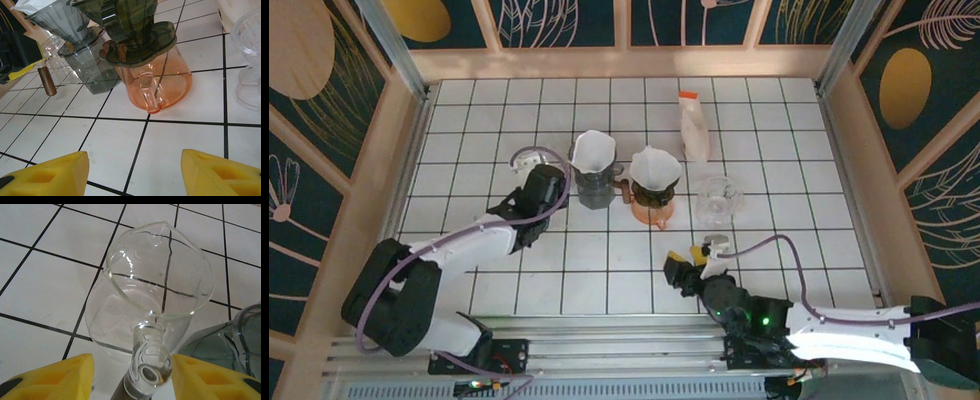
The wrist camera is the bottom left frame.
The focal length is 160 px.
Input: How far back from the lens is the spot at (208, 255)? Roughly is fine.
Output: 28 cm
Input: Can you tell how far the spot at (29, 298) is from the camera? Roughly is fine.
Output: 19 cm
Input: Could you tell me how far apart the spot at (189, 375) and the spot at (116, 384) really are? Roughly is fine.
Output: 12 cm
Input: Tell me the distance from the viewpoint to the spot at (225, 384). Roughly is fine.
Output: 6 cm
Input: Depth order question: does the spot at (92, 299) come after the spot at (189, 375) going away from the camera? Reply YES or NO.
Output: YES
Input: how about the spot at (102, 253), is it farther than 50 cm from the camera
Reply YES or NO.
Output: NO
